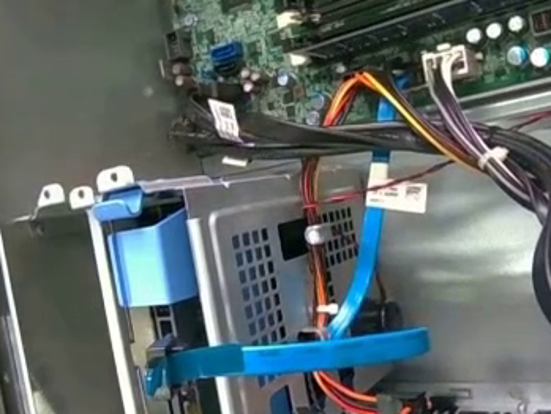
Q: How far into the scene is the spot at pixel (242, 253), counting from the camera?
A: Approximately 233 mm.
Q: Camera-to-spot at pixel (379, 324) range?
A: Approximately 295 mm.
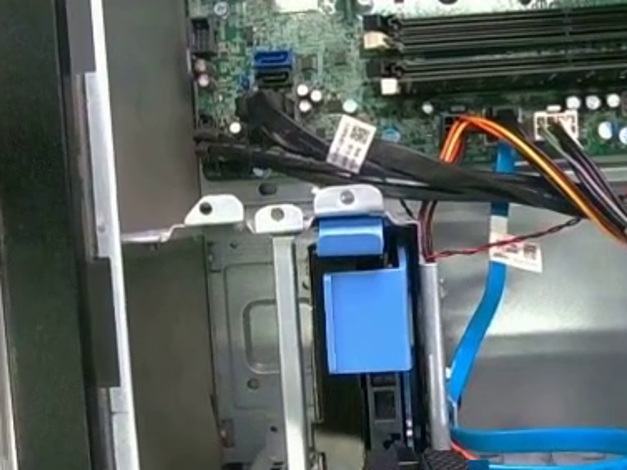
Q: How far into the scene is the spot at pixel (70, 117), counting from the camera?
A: Approximately 160 mm.
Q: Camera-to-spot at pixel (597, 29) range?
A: Approximately 283 mm.
